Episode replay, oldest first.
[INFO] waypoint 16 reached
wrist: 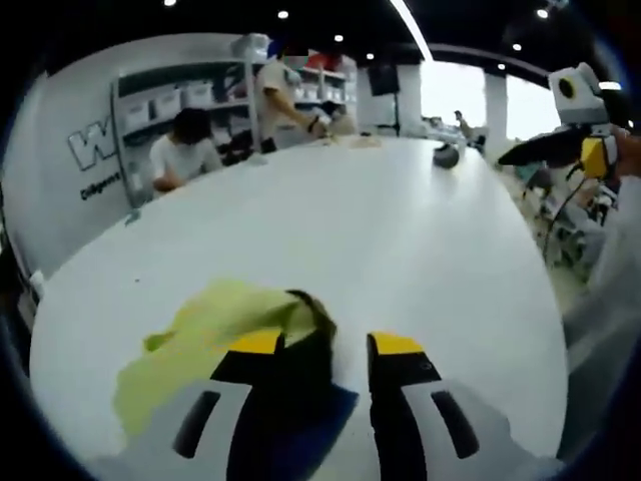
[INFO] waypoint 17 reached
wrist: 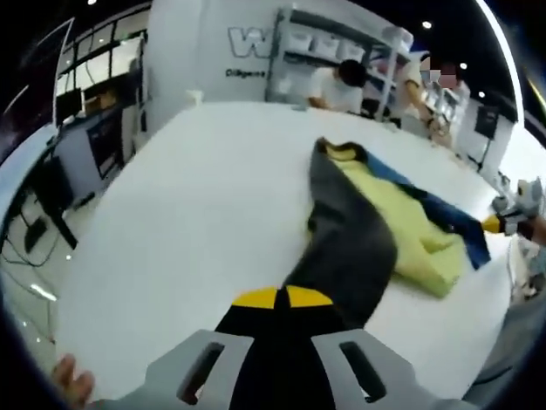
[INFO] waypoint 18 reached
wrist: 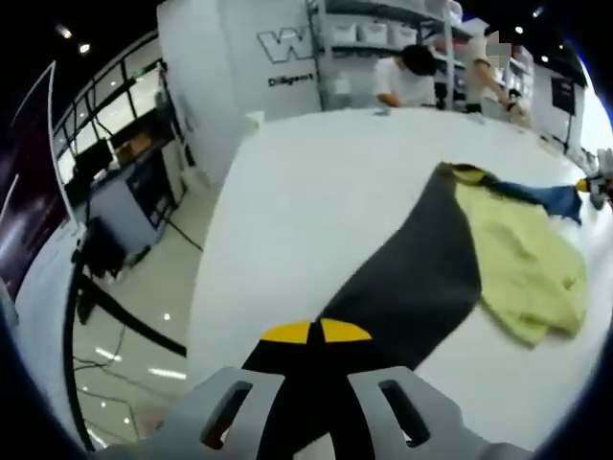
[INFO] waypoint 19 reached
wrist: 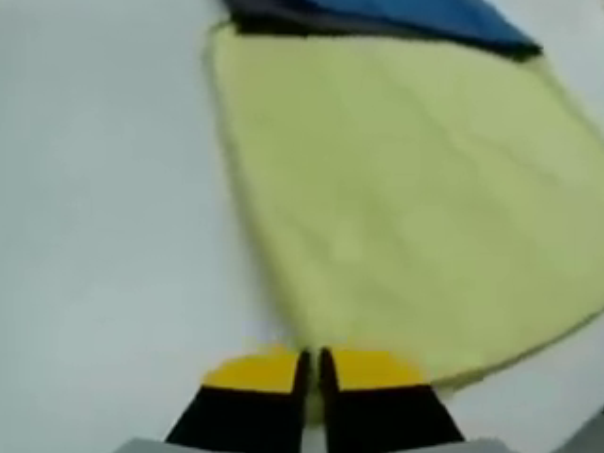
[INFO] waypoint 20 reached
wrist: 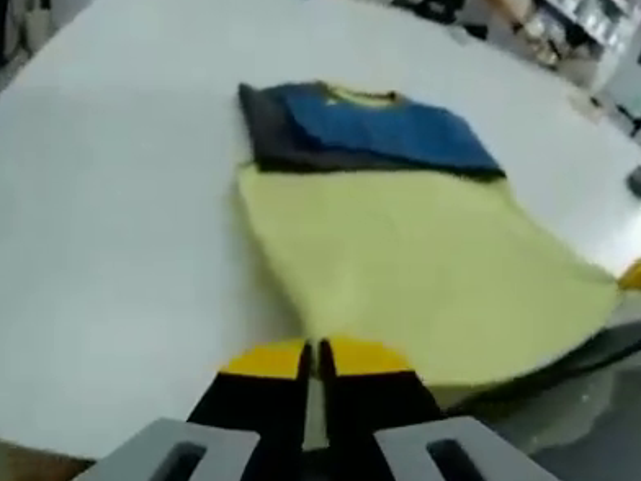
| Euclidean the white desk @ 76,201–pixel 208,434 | 0.26 m. |
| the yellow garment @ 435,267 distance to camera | 0.28 m. |
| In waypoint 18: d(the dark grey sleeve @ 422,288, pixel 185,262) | 1.59 m. |
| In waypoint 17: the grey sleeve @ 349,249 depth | 0.16 m. |
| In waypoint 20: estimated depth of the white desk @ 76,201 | 0.24 m. |
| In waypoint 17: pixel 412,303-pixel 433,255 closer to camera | Pixel 412,303. |
